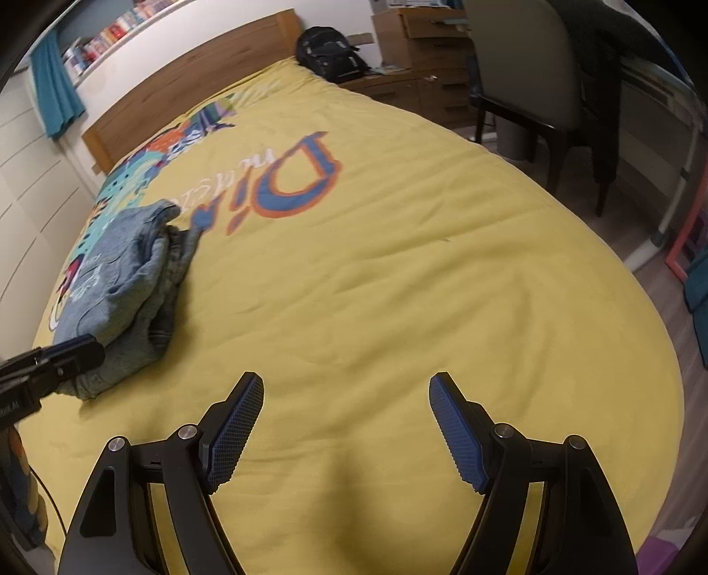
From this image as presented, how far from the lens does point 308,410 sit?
0.171 meters

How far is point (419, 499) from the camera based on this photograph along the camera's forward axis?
12.3 centimetres

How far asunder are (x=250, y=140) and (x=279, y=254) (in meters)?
0.482

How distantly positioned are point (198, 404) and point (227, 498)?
0.081m

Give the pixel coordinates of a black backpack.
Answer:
(332, 53)

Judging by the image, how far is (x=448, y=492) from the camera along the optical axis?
0.395 feet

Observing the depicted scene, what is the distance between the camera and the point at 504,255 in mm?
199

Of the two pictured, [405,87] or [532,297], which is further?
[405,87]

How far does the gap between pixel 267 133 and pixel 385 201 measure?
1.549 feet

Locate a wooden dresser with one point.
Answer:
[421, 31]

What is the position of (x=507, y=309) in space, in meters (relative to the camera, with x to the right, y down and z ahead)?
(0.114, 0.005, 0.174)

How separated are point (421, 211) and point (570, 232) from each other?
15.6cm

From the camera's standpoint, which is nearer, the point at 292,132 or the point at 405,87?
the point at 292,132

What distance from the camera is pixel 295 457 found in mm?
156

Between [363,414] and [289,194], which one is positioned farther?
[289,194]

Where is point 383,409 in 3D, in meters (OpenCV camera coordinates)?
(0.022, 0.066, 0.160)

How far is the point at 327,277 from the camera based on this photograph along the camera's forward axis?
0.225m

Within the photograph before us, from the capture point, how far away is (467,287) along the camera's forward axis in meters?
0.191

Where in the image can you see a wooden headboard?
(194,84)

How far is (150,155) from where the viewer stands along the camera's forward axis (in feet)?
3.056
